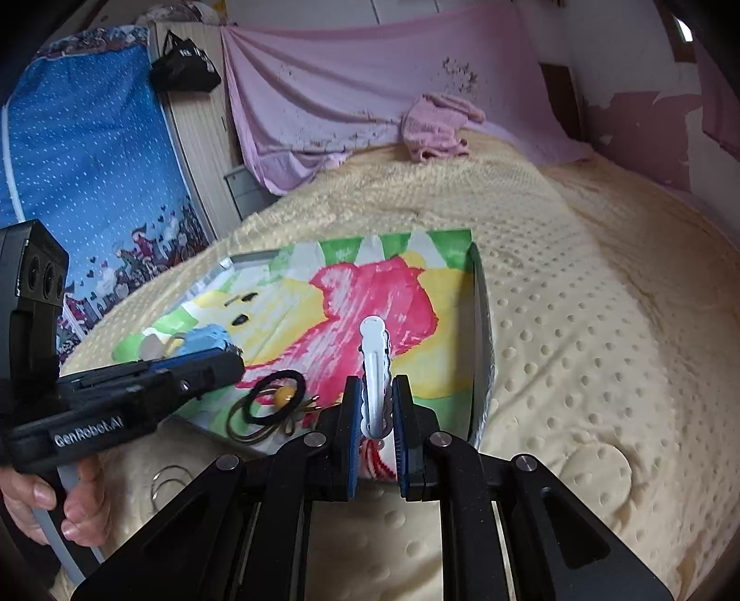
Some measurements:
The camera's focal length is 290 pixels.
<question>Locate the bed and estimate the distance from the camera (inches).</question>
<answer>x=578, y=324, 7.4 in</answer>
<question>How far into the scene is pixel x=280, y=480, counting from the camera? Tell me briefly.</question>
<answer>Pixel x=280, y=480 sits about 2.4 in away.</answer>
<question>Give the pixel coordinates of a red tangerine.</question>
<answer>I don't see any red tangerine in this image.</answer>
